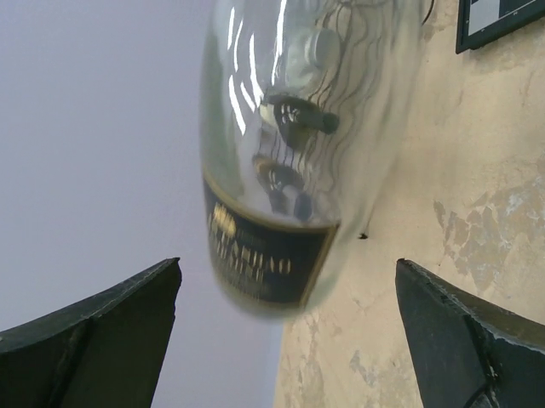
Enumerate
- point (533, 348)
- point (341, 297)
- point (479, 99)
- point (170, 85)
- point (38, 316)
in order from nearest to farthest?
point (533, 348) < point (479, 99) < point (341, 297) < point (38, 316) < point (170, 85)

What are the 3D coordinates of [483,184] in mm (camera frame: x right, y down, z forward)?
(217, -21, 357)

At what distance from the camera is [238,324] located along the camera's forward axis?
0.735 metres

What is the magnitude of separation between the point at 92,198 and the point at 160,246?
0.457ft

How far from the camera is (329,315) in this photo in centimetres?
58.1

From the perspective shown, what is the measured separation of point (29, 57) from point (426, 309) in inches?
28.90

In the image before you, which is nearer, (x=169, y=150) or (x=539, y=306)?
(x=539, y=306)

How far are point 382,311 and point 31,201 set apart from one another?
573 mm

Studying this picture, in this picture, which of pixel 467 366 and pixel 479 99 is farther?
pixel 479 99

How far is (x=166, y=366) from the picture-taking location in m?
0.687

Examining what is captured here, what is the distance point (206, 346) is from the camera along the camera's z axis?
712mm

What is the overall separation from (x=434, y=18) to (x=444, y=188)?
0.235 m

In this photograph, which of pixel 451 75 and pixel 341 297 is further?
pixel 341 297

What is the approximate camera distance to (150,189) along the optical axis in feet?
2.257

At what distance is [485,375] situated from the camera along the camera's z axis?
73mm

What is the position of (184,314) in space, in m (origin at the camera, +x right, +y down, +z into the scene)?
(-0.163, 0.207, 0.701)

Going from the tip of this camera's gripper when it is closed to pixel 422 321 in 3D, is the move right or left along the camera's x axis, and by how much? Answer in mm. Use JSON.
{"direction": "right", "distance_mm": 42}

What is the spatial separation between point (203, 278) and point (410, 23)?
555 millimetres

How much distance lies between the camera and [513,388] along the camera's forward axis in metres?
0.063

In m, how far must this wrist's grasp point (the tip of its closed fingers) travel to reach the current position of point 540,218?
0.273

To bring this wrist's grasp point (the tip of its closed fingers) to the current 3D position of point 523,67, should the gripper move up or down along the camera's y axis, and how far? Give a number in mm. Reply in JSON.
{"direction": "up", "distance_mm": 159}

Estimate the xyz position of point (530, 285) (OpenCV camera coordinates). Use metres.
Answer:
(0.225, 0.071, 0.297)

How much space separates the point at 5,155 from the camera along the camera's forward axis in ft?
2.018

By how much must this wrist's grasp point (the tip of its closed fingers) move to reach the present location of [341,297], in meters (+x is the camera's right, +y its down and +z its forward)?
(0.101, 0.118, 0.408)

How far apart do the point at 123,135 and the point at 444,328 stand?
2.219 feet

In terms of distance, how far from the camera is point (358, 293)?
517 millimetres

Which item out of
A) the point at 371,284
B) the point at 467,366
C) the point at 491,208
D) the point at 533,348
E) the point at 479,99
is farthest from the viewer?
the point at 371,284
